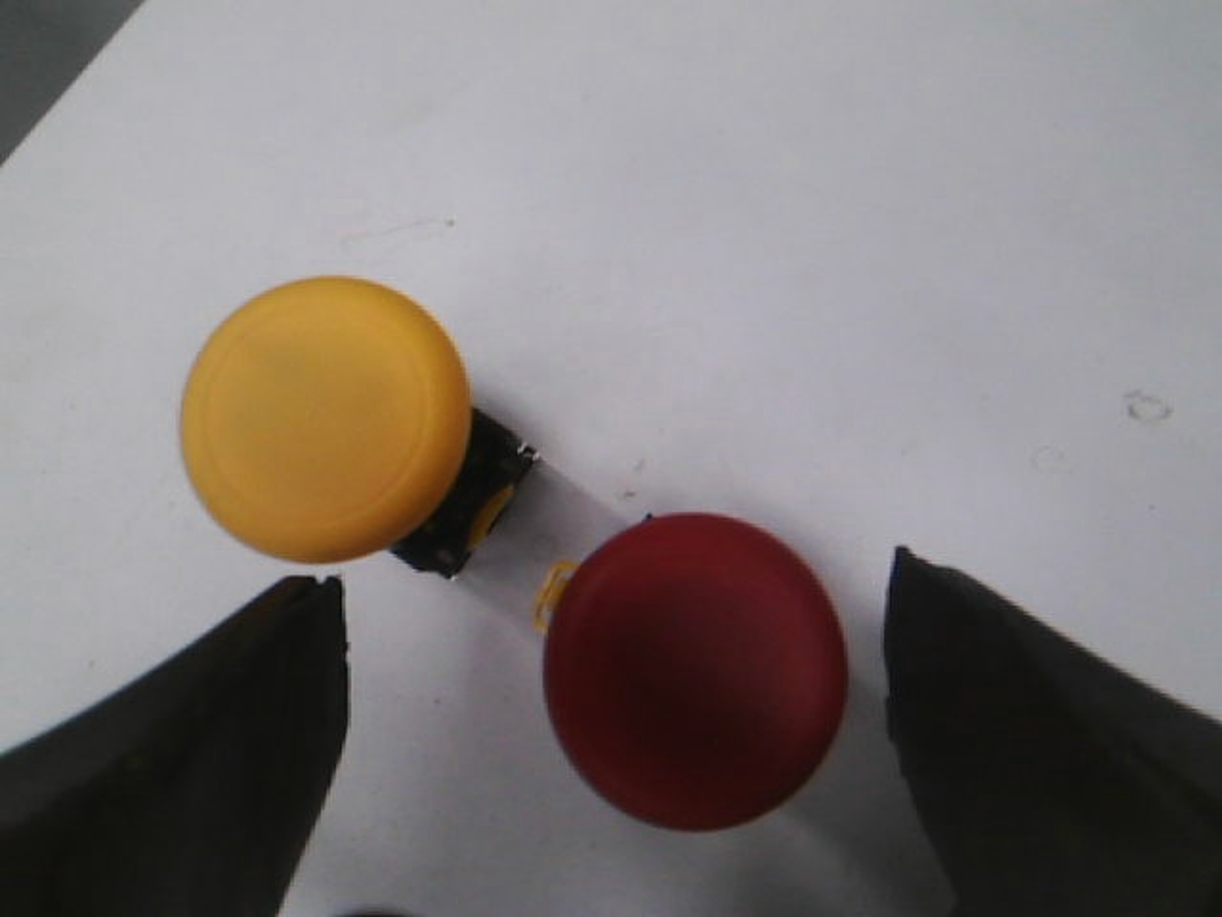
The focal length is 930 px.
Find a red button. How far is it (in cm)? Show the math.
Pixel: (697, 669)
Edge pixels: (695, 514), (695, 828)
Size in pixels = 828 - 514 = 314 px
Actual size ~ 3.8 cm
Depth = focal length * actual size / size in pixels = 930 * 3.8 / 314 = 11.3 cm
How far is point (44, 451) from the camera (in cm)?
20.2
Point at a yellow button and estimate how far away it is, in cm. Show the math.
Pixel: (329, 396)
Edge pixels: (182, 420), (470, 420)
Size in pixels = 470 - 182 = 288 px
Actual size ~ 3.8 cm
Depth = focal length * actual size / size in pixels = 930 * 3.8 / 288 = 12.3 cm
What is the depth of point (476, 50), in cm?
21.5
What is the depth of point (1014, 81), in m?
0.211
